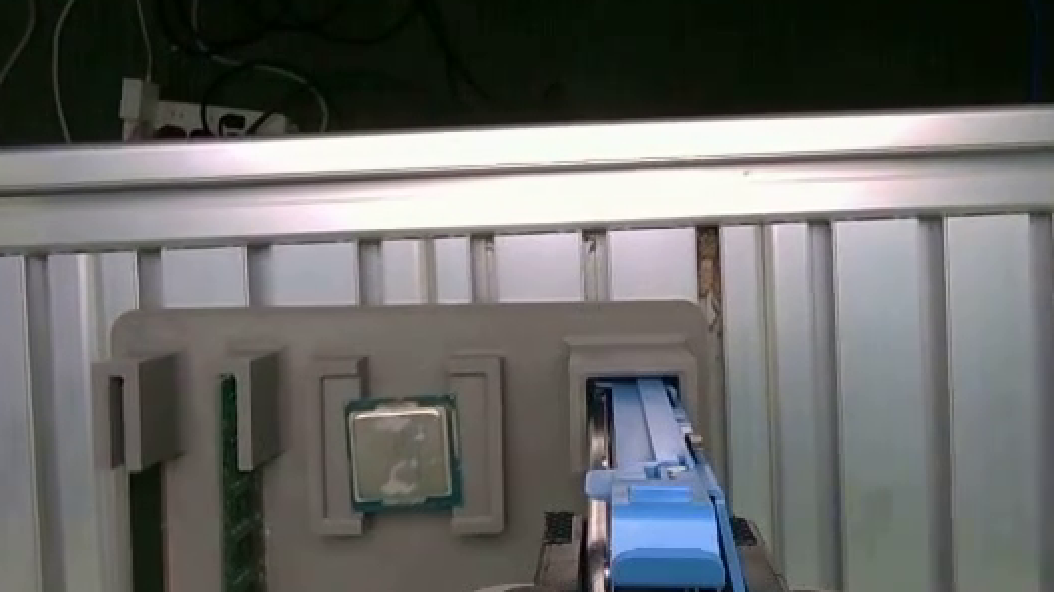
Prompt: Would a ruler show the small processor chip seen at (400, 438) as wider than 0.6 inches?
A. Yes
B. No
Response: A

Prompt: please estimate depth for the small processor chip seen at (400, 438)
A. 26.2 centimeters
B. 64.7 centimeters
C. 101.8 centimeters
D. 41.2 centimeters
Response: A

